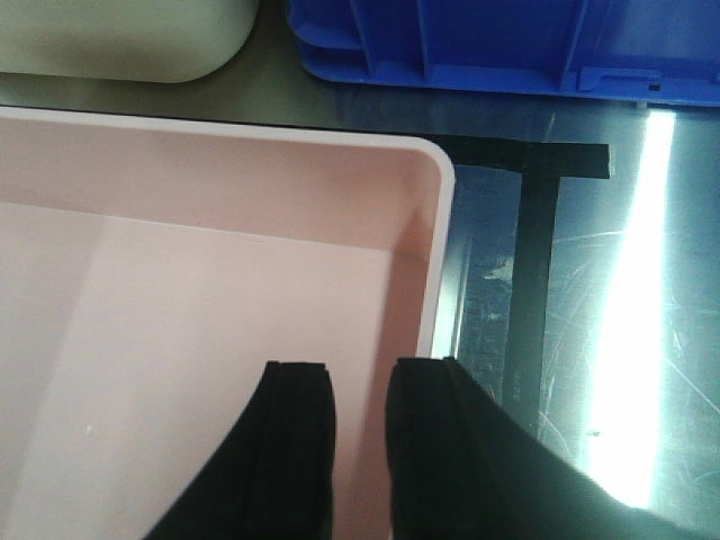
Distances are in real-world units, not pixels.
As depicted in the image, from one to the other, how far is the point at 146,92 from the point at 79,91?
5.0cm

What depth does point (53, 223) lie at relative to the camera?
31.9cm

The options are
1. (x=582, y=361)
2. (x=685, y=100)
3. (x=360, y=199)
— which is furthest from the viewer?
(x=685, y=100)

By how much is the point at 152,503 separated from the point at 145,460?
19 mm

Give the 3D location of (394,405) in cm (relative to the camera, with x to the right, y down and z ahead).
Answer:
(0.6, 2.6, 9.5)

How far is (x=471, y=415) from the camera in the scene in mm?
90

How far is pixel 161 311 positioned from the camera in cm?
28.9

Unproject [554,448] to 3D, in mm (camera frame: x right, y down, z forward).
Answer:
(82, 84, 238)

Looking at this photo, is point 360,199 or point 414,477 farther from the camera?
point 360,199

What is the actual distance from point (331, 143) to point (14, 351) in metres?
0.223

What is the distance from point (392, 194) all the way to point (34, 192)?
0.205 metres

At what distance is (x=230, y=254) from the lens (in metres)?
0.292

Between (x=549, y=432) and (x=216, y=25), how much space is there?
260 mm

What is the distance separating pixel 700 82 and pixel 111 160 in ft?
0.917

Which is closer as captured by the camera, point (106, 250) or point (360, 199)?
point (360, 199)

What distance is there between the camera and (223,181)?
0.782 feet

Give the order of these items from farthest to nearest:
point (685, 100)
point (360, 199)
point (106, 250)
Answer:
1. point (106, 250)
2. point (685, 100)
3. point (360, 199)

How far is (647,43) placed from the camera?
25.9 centimetres

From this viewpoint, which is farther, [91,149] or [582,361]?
[582,361]

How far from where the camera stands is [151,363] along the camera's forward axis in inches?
11.05

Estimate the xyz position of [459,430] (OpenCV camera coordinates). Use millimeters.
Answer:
(15, 27, 85)

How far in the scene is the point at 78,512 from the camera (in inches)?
10.38

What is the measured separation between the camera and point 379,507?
241 mm
